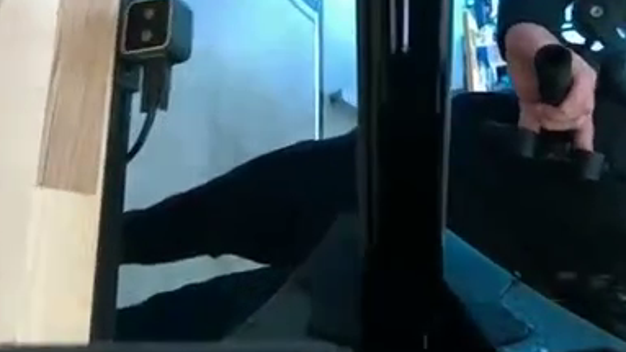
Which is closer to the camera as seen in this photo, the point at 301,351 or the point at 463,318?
the point at 301,351

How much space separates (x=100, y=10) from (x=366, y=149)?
15.79 inches

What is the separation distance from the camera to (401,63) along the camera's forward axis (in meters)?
0.07

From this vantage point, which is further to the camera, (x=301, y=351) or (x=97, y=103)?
(x=97, y=103)

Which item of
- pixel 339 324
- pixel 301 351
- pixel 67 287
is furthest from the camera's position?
pixel 67 287

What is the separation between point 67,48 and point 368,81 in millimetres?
378

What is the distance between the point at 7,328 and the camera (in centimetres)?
35.2

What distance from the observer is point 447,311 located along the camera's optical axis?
3.01 inches

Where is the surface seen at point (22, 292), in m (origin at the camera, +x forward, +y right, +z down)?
(0.361, -0.191, 0.076)

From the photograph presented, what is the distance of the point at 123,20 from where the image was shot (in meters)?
0.42

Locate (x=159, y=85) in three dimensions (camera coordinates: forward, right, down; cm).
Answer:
(39.7, -11.4, -6.7)

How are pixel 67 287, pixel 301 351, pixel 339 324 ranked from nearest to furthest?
1. pixel 301 351
2. pixel 339 324
3. pixel 67 287

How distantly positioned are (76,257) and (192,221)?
51.7cm

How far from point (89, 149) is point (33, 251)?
0.265ft

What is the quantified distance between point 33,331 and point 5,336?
0.73 inches

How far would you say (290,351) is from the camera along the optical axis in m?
0.04

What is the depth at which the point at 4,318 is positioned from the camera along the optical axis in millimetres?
351

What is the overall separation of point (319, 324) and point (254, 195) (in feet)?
2.58

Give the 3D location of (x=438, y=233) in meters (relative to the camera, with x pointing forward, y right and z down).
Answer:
(0.077, 0.019, 0.008)

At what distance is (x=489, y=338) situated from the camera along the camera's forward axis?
2.47 inches

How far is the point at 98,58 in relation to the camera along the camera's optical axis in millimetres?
411

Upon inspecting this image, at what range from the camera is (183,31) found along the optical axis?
1.288 feet
